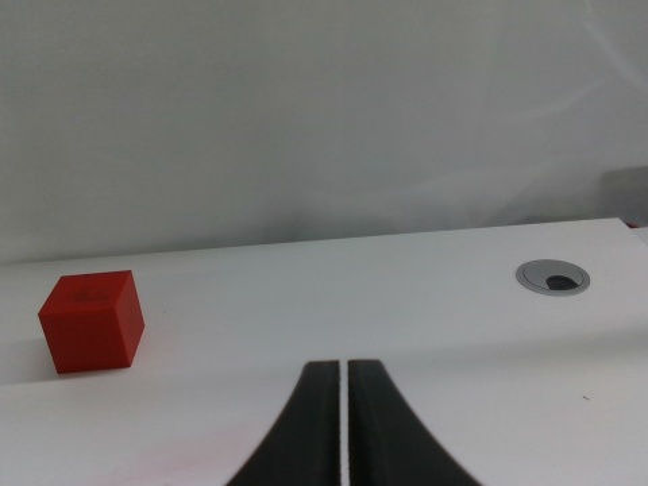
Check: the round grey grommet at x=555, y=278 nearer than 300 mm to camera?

No

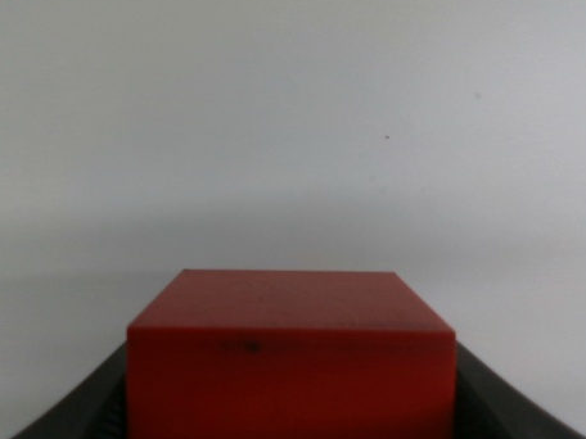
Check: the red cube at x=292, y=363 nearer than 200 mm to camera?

Yes

